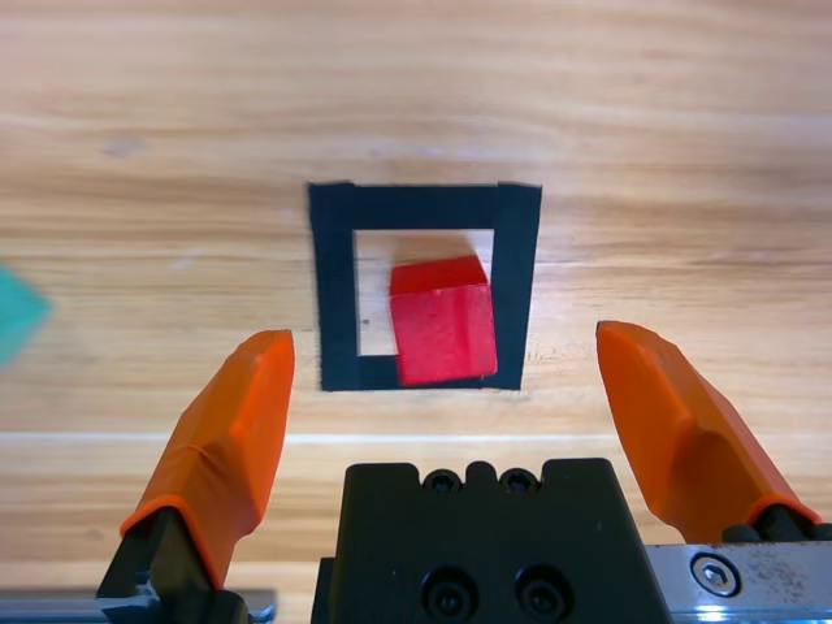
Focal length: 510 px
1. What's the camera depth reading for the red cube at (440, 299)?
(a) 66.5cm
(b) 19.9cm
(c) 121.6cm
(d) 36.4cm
b
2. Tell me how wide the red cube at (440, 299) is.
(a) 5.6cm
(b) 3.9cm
b
